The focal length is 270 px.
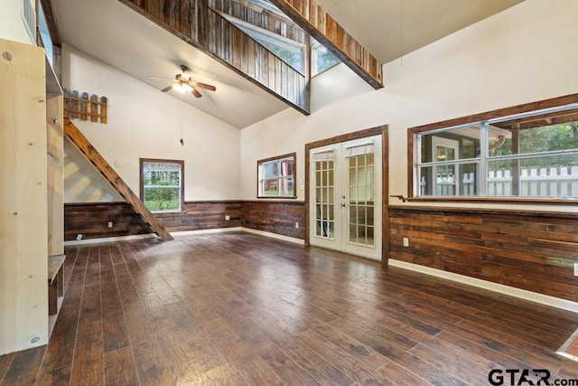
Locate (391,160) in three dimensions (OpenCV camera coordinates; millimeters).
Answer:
(1541, -489, 4055)

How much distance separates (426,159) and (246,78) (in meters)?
3.36

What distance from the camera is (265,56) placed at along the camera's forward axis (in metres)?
5.07

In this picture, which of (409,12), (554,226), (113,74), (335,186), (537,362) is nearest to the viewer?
(537,362)

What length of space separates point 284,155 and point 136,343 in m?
4.87

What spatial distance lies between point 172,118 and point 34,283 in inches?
228

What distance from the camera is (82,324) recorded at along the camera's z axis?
2229mm

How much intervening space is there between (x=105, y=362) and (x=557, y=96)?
14.1 ft

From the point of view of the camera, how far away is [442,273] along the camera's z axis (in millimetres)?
3422

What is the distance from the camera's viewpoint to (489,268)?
9.91 ft

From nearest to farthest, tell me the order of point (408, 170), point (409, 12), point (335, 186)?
point (409, 12) → point (408, 170) → point (335, 186)

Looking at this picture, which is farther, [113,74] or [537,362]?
[113,74]

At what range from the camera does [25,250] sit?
6.08 feet

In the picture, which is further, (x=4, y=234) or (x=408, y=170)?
(x=408, y=170)

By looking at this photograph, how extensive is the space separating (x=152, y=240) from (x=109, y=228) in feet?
3.19

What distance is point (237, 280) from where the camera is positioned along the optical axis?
11.0 feet

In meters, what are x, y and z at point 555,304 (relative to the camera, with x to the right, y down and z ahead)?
(2.53, 1.05, 2.55)

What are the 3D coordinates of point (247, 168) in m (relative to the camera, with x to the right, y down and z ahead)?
(-1.20, -0.70, 7.71)

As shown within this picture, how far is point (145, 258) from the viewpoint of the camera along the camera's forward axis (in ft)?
14.9

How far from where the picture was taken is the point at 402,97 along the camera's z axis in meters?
3.89

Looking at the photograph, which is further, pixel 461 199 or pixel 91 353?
pixel 461 199

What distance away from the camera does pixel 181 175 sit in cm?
705

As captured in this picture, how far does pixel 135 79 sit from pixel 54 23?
1.72 metres
